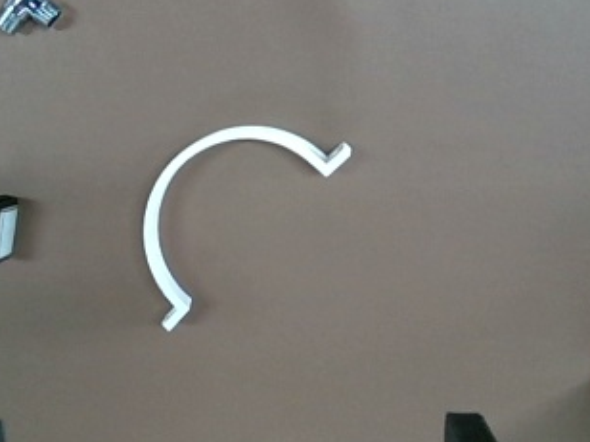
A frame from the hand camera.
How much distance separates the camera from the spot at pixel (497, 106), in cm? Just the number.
56.9
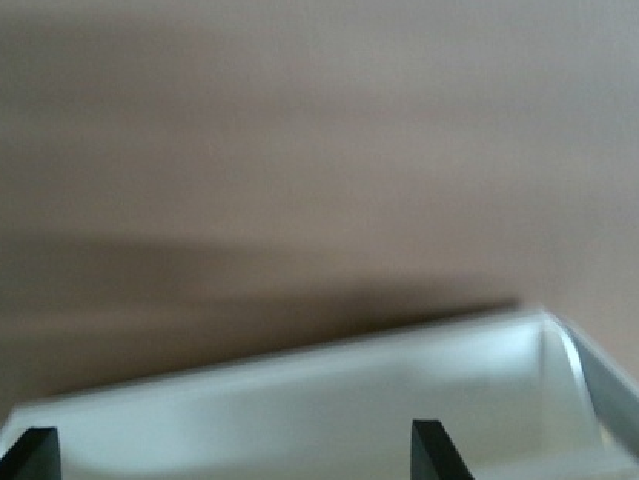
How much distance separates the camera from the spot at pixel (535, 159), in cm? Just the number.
26.8
